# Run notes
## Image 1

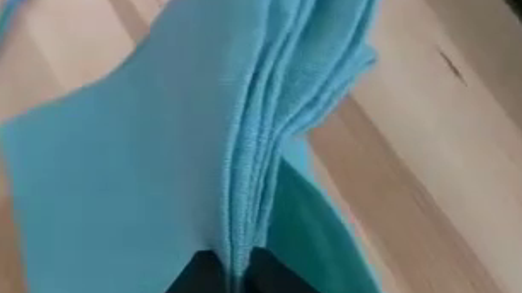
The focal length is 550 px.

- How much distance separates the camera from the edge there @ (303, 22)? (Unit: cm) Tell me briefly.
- 11.0 centimetres or so.
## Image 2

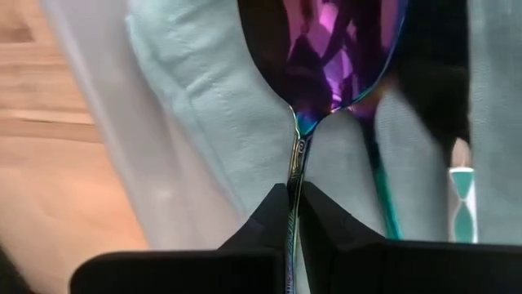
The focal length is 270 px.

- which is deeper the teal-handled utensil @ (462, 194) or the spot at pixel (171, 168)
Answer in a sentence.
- The spot at pixel (171, 168) is the farther one.
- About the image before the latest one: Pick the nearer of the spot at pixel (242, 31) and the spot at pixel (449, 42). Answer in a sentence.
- The nearer one is the spot at pixel (242, 31).
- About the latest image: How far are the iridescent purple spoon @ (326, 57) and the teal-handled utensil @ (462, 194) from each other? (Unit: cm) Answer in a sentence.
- It's about 6.9 centimetres.
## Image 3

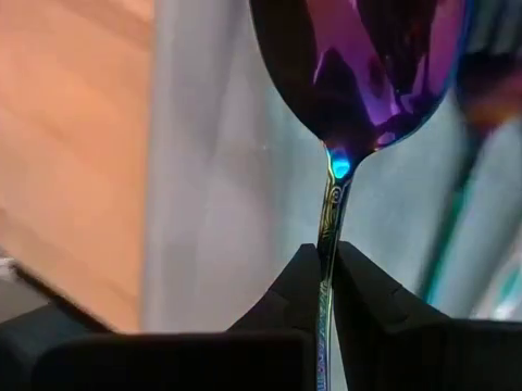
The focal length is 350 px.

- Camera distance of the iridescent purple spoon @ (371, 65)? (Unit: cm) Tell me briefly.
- Maybe 8.0 centimetres.
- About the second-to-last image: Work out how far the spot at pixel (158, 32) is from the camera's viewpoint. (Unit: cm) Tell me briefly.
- Roughly 10.5 centimetres.
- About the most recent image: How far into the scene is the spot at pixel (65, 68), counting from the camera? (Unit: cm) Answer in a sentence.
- I'd say 18.4 centimetres.
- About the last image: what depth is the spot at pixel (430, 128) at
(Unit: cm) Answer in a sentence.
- I'd estimate 10.9 centimetres.
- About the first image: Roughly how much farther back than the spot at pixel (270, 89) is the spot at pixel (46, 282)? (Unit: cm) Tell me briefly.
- Around 15.1 centimetres deeper.
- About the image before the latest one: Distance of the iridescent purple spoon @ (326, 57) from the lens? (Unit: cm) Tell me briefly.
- Maybe 8.6 centimetres.
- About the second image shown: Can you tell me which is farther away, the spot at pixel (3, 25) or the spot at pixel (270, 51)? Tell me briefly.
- The spot at pixel (3, 25).
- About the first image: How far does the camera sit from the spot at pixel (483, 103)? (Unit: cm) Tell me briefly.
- Depth: 24.7 centimetres.
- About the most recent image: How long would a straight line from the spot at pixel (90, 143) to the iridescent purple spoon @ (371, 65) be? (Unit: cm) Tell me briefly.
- Best guess: 16.8 centimetres.
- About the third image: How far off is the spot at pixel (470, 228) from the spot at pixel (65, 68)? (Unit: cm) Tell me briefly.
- Close to 19.8 centimetres.
